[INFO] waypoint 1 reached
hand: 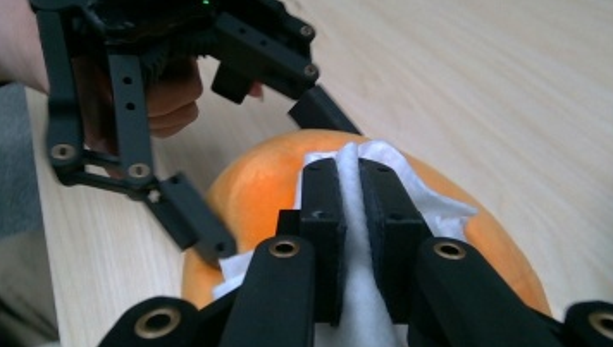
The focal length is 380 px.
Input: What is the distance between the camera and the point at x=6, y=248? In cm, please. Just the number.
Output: 31.2
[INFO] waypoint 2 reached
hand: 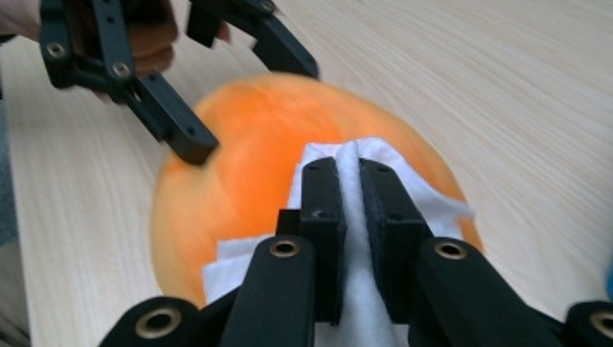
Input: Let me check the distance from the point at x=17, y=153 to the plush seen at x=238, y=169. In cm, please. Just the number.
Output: 23.4
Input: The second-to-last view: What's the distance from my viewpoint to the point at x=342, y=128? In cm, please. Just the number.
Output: 16.4
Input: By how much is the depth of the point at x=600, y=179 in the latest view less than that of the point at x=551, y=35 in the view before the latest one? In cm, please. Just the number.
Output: 10.3
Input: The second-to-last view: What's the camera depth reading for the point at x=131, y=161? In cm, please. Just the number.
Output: 12.3
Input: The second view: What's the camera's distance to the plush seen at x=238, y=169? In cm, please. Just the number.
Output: 12.9
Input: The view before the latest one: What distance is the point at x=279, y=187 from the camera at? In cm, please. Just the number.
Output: 12.0
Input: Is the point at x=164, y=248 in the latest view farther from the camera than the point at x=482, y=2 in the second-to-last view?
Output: no
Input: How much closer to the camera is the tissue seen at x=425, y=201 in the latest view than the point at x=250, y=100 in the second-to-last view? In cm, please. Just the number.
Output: 18.3
